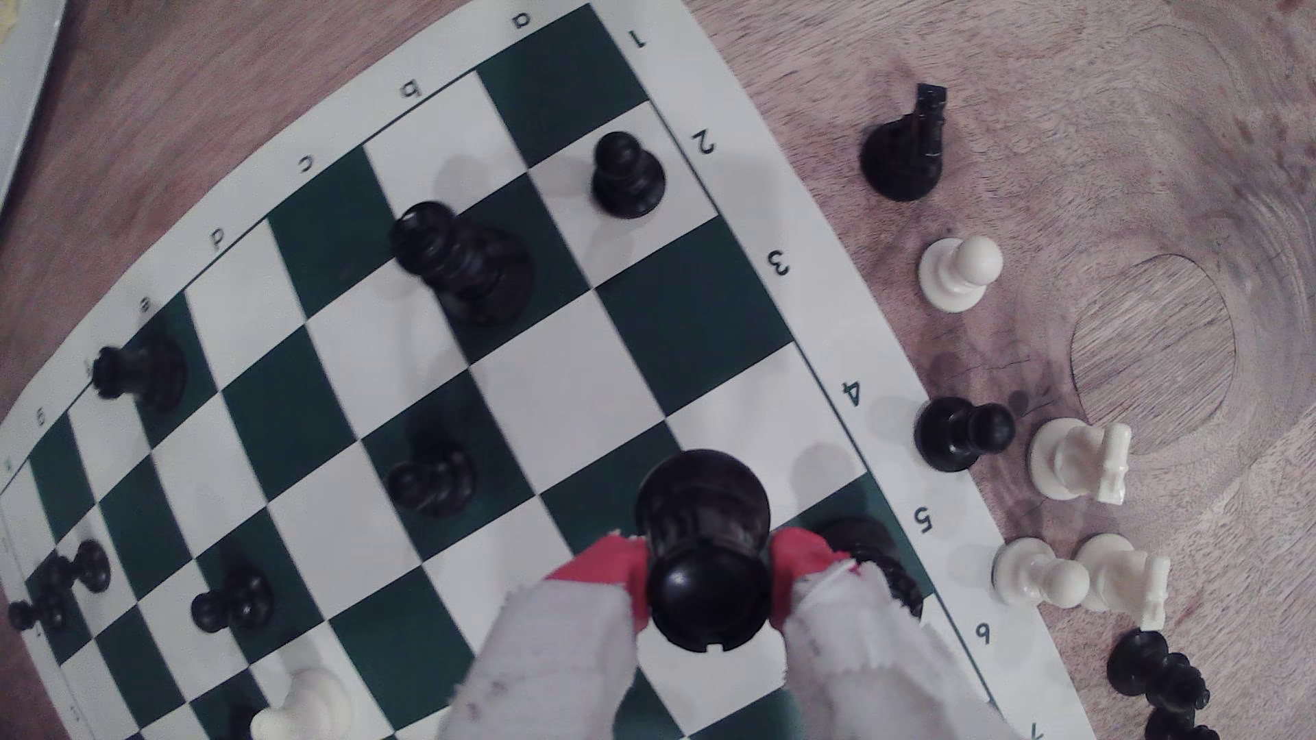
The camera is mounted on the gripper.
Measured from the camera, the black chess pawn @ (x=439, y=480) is 0.196 meters away.
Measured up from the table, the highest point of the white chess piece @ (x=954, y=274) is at 0.030 meters.
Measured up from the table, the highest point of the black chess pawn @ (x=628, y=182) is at 0.030 meters.
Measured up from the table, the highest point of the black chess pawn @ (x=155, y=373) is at 0.036 meters.
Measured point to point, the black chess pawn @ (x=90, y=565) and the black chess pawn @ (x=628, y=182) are 0.219 meters apart.
